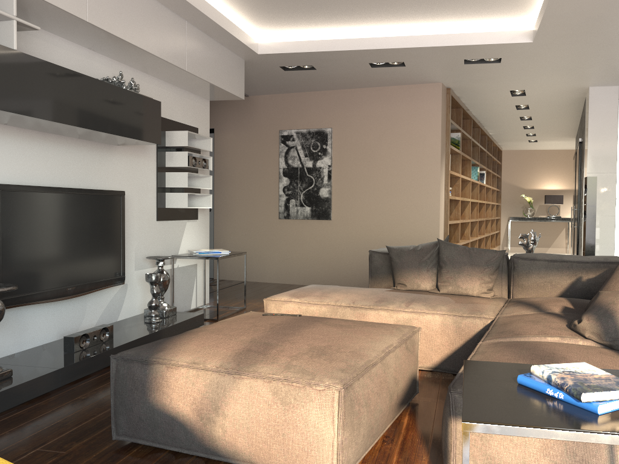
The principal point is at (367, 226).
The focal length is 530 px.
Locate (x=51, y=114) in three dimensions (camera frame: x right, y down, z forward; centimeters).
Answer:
(-174, -62, 292)

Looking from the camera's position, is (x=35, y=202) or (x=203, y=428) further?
(x=35, y=202)

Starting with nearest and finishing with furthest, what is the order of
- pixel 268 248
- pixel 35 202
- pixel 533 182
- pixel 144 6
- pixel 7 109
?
pixel 7 109 < pixel 35 202 < pixel 144 6 < pixel 268 248 < pixel 533 182

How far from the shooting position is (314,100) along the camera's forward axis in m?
6.82

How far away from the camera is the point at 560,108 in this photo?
7.72 meters

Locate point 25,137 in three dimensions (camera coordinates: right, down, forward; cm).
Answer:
(-207, -54, 322)

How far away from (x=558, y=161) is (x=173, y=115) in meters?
10.2

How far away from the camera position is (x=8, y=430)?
2.34 m

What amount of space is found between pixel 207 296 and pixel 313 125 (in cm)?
260

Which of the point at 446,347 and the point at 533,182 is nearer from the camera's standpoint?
the point at 446,347

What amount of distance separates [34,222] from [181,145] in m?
1.71

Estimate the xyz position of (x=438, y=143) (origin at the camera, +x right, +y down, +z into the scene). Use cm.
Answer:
(83, -98, 628)

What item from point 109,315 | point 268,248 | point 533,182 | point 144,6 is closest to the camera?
point 144,6

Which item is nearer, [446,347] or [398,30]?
[446,347]

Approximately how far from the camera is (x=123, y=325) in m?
3.95

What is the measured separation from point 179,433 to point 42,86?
2.02 m

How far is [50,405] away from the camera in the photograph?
2.65 meters

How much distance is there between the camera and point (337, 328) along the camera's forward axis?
2500 millimetres

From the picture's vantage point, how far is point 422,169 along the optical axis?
636 cm

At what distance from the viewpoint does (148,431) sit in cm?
212

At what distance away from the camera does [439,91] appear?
6.26 meters

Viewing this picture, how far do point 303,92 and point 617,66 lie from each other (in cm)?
368

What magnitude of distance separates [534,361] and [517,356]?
4.0 inches
